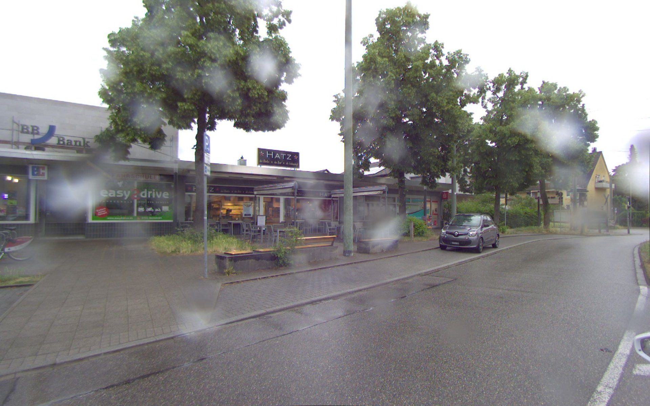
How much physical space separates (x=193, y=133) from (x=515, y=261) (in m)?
12.8

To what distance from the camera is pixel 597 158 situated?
64.0m

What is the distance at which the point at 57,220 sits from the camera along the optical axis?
17.0 m

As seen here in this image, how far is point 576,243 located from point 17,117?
70.4 feet

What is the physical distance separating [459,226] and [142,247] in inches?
488

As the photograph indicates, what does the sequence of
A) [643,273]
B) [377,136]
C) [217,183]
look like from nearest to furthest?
[643,273] < [377,136] < [217,183]

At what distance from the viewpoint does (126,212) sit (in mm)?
17376

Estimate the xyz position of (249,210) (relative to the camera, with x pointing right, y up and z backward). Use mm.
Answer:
(-4875, -324, -20908)

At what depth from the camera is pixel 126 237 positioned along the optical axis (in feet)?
54.5

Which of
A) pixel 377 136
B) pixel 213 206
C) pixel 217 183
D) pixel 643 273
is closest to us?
pixel 643 273

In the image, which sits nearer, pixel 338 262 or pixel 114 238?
pixel 338 262

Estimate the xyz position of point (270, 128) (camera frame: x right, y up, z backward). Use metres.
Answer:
(-2.31, 3.00, -13.49)

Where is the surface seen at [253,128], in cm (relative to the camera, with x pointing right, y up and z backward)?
(-373, 373, -1677)

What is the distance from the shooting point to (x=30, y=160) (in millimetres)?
14738

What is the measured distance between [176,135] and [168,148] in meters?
0.80

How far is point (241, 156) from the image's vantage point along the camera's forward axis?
26874 millimetres

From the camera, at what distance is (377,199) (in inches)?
1035

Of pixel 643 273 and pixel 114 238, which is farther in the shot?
pixel 114 238

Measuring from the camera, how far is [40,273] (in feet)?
25.0

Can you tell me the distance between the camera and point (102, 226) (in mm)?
16703

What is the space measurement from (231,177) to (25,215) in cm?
960

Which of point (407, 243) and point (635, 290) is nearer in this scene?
point (635, 290)

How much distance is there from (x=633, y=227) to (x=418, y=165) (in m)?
12.4
